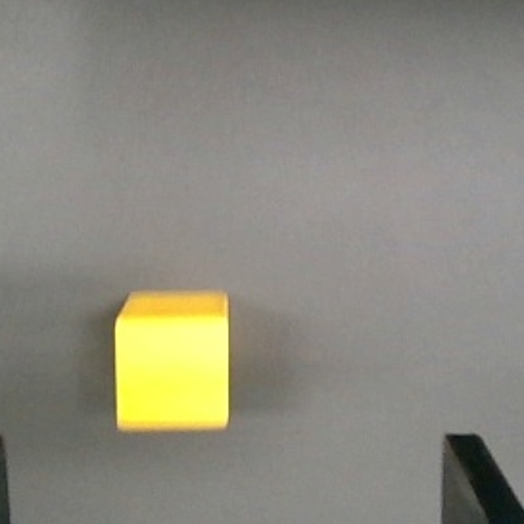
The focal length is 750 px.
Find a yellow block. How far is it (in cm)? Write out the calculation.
Position in the image: (169, 331)
Endpoints: (116, 361), (227, 361)
Span in the image = 227 - 116 = 111 px
Actual span ≈ 4.9 cm
Distance = focal length · actual span / span in the image = 750 · 4.9 / 111 = 33.1 cm
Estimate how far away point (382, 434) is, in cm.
38.9
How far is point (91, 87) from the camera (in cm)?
36.3
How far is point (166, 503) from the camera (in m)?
0.385
